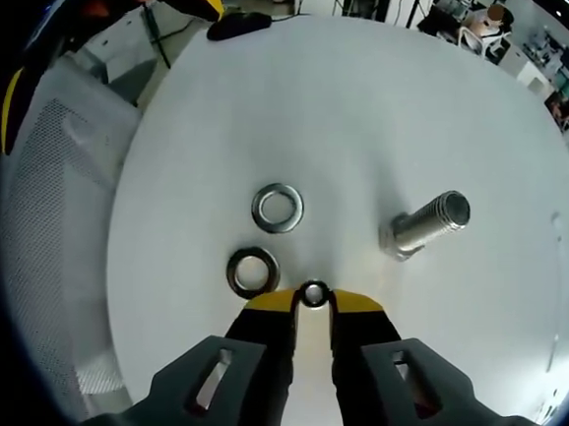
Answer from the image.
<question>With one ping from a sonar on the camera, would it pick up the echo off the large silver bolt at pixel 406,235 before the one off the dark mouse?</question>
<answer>Yes</answer>
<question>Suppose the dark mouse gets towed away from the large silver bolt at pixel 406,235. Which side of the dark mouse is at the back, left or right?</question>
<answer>Right</answer>
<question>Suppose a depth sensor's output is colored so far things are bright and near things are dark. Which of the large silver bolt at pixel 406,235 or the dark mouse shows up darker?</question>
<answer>The large silver bolt</answer>
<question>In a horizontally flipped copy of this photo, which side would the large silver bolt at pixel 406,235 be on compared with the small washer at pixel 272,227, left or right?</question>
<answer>Left</answer>
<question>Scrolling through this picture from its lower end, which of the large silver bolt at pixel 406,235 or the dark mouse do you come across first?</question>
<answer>The large silver bolt</answer>
